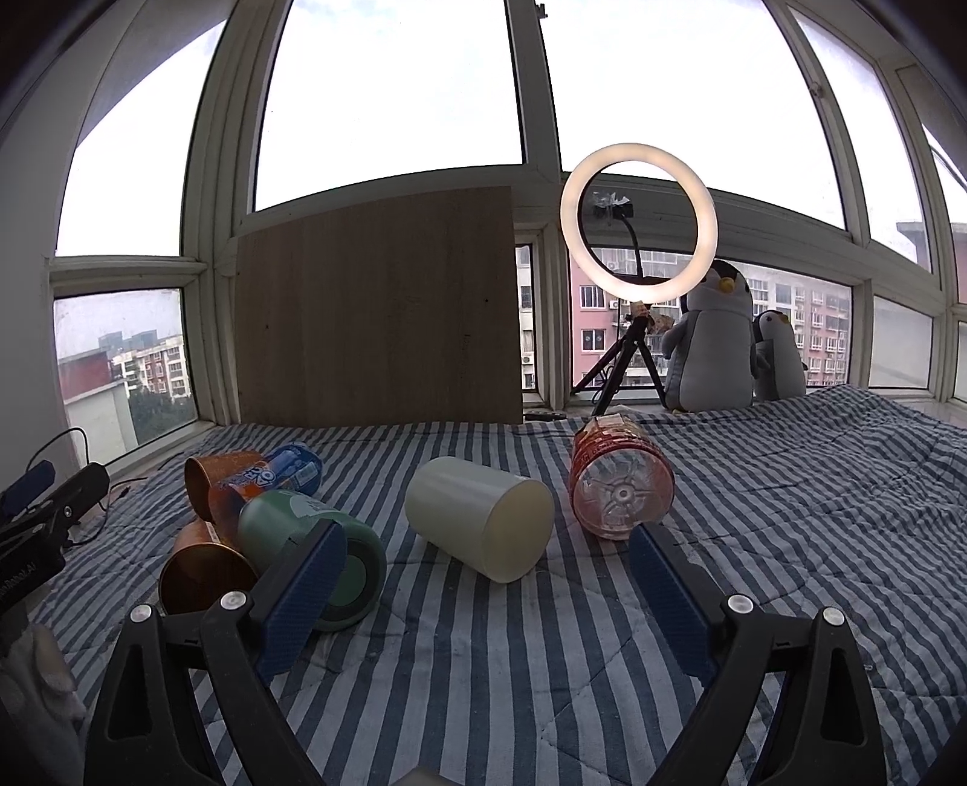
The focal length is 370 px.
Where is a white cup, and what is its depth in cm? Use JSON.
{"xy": [488, 517], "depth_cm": 21.3}
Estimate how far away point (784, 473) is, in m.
0.328
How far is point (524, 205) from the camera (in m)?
0.562
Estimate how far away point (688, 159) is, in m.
0.550
